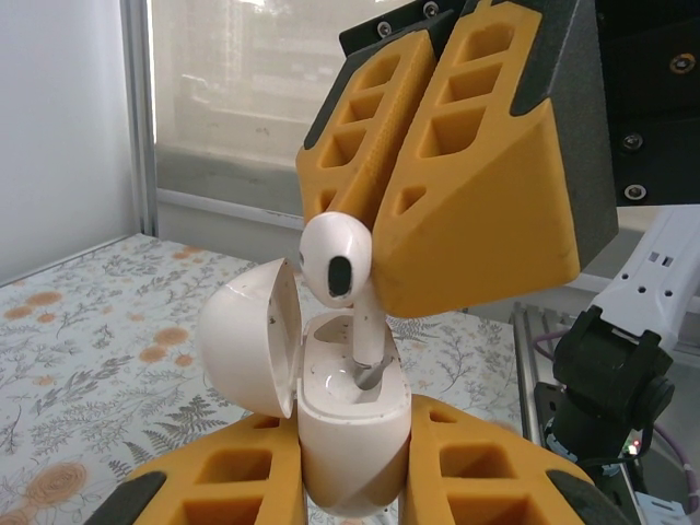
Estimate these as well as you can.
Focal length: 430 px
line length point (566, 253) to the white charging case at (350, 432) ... 4.8cm
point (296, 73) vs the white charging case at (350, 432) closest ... The white charging case at (350, 432)
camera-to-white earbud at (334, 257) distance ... 6.7cm
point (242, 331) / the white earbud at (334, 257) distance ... 2.0cm
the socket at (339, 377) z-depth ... 7.7cm
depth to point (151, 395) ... 44.2cm
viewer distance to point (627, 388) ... 34.6cm
